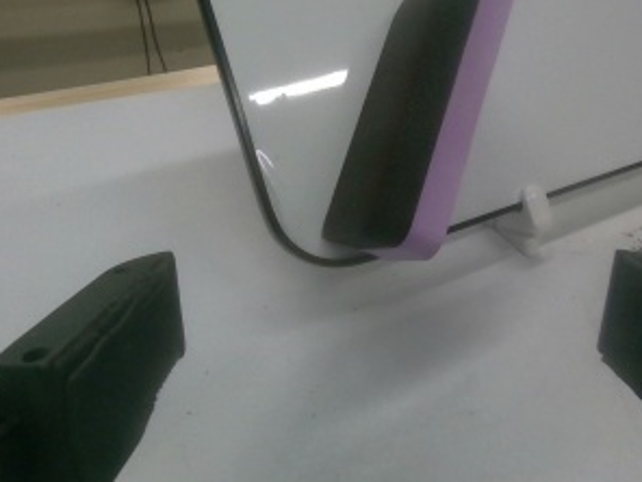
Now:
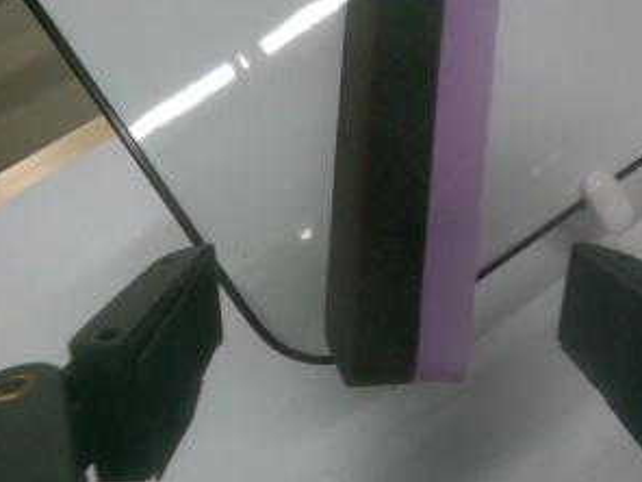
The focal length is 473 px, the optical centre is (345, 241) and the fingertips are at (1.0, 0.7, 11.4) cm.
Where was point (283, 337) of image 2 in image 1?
[288, 230]
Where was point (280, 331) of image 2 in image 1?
[288, 224]
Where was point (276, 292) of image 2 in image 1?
[292, 192]
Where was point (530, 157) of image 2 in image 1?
[491, 160]
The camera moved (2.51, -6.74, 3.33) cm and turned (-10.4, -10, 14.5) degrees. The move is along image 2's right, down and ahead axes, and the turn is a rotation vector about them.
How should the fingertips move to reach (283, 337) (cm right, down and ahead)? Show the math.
Match in image 1: (288, 230)
Lens distortion: small
Without the rotation = (288, 230) rotated by (10.4, 10, -14.5) degrees = (358, 148)
Shift in y = 148 − 337 = -189 px
Pixels from centre = 148 − 241 = -93 px
Depth = (focal length × move down − pixels from centre × move ahead) / shift = (473 × (-6.74) − (-93) × 3.33) / (-189) = (-3188.02 − (-309.69)) / (-189) = -2878.33 / (-189) = 15.2 cm
Right of the camera = (x − centre x) × depth / focal length = (283 − 345) × 15.2 / 473 = -2.0 cm
Down from the camera = (y − centre y) × depth / focal length = (337 − 241) × 15.2 / 473 = 3.1 cm
Offset = (right, down, depth) − fingertips = (-2.0, 3.1, 15.2) − (1.0, 0.7, 11.4) = (-3.0, 2.4, 3.8) cm
Is that point where the fingertips would close? no
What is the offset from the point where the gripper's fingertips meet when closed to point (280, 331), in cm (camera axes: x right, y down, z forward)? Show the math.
Match in image 1: (288, 224)
Lens distortion: small
Without the rotation = (288, 224) rotated by (10.4, 10, -14.5) degrees = (356, 142)
Shift in y = 142 − 331 = -189 px
Pixels from centre = 142 − 241 = -99 px
Depth = (focal length × move down − pixels from centre × move ahead) / shift = (473 × (-6.74) − (-99) × 3.33) / (-189) = (-3188.02 − (-329.67)) / (-189) = -2858.35 / (-189) = 15.1 cm
Right of the camera = (x − centre x) × depth / focal length = (280 − 345) × 15.1 / 473 = -2.1 cm
Down from the camera = (y − centre y) × depth / focal length = (331 − 241) × 15.1 / 473 = 2.9 cm
Offset = (right, down, depth) − fingertips = (-2.1, 2.9, 15.1) − (1.0, 0.7, 11.4) = (-3.1, 2.2, 3.7) cm
Is that point where the fingertips would close? no
